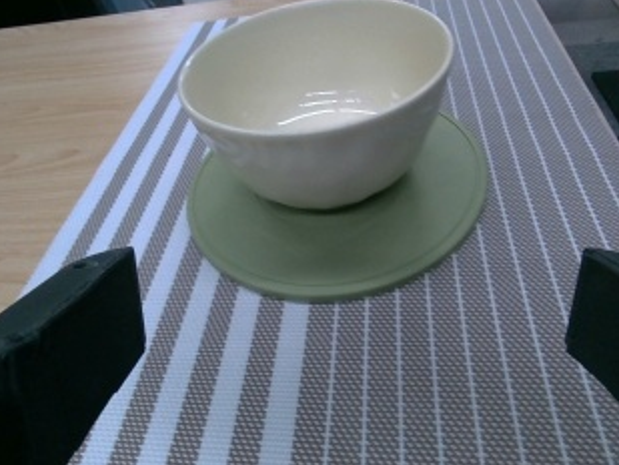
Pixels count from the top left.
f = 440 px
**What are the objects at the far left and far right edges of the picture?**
The gripper's fingers

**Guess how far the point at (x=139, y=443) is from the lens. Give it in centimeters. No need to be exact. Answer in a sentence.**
The point at (x=139, y=443) has a depth from the camera of 16 centimetres.

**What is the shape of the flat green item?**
The flat green item is round.

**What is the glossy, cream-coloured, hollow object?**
A bowl

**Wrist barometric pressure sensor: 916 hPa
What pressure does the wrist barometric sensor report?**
916 hPa

